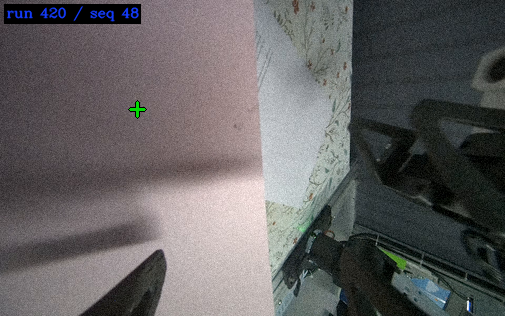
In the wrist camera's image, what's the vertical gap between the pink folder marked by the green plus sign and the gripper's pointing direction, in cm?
up: 7.0
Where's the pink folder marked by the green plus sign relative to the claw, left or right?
left
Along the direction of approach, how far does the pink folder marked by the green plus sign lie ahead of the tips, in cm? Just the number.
1.9
